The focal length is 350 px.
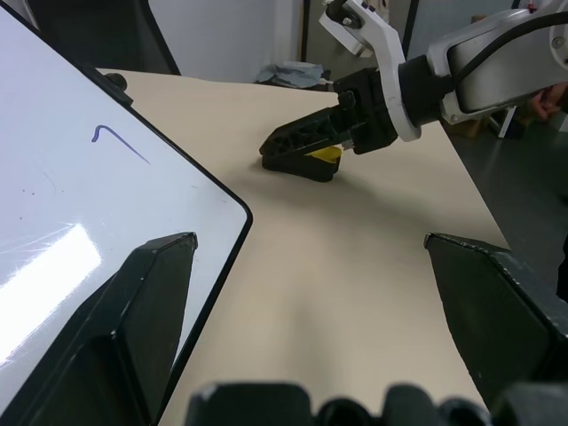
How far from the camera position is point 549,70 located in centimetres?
20.9

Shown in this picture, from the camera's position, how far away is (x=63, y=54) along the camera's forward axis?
0.686 ft

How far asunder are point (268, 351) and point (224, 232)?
0.255ft

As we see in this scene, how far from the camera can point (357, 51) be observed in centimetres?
27.0

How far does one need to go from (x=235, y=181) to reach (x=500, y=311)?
264 mm

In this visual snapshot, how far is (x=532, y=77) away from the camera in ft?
0.70

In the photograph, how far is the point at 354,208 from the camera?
0.29 m

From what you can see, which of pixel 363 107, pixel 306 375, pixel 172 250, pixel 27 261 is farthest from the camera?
pixel 363 107

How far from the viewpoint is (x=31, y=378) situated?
0.175ft

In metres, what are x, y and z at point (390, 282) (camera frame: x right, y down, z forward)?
(0.070, 0.043, 0.225)

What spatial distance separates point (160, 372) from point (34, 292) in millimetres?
88

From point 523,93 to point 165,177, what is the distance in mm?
233

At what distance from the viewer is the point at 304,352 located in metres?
0.18

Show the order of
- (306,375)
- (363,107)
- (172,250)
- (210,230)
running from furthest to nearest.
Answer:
1. (363,107)
2. (210,230)
3. (306,375)
4. (172,250)

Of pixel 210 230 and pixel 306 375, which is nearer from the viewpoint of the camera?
pixel 306 375

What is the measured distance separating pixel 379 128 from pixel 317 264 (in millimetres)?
120

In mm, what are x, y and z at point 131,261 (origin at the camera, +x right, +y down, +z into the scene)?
(-32, 10, 73)

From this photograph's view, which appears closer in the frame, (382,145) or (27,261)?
(27,261)

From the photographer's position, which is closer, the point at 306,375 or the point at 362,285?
the point at 306,375

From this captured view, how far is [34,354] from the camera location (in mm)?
119

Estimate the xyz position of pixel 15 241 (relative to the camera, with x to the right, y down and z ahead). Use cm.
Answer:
(-10.5, 1.0, 13.5)

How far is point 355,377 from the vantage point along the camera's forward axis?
0.556 ft

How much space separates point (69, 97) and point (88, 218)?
82 mm
